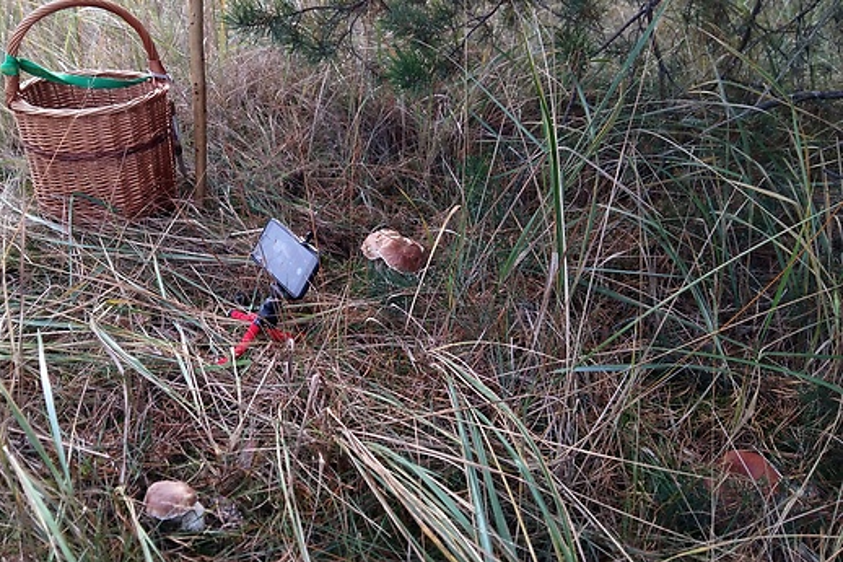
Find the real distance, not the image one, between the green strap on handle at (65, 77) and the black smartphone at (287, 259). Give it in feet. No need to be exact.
2 feet or so.
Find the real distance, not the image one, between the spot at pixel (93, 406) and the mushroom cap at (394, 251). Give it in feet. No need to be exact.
2 feet or so.
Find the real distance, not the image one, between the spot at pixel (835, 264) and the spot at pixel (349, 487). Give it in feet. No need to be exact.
3 feet or so.
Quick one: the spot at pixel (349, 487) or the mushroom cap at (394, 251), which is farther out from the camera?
I'd go with the mushroom cap at (394, 251).
